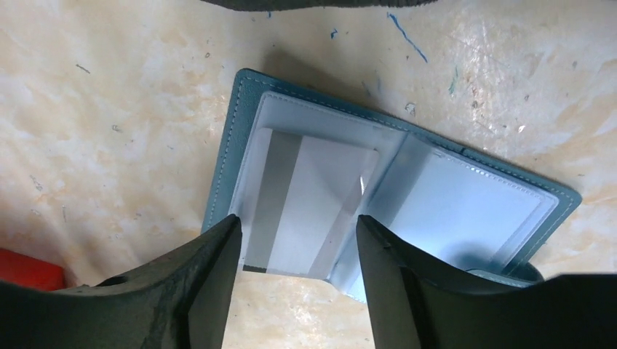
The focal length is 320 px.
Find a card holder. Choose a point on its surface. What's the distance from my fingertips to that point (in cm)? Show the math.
Where the fingertips would meet: at (300, 220), depth ≈ 14.9 cm
Card holder: at (324, 161), depth ≈ 13.9 cm
Ahead = object depth - fingertip depth = 13.9 - 14.9 = -1.0 cm
Right of the fingertips ≈ 1.1 cm
Down from the fingertips ≈ -2.7 cm
Total distance = sqrt(ahead^2 + right^2 + down^2) = sqrt((-1.0)^2 + 1.1^2 + (-2.7)^2) = 3.1 cm
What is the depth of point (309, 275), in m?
0.179
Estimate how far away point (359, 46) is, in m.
0.128
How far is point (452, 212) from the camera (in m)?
0.140
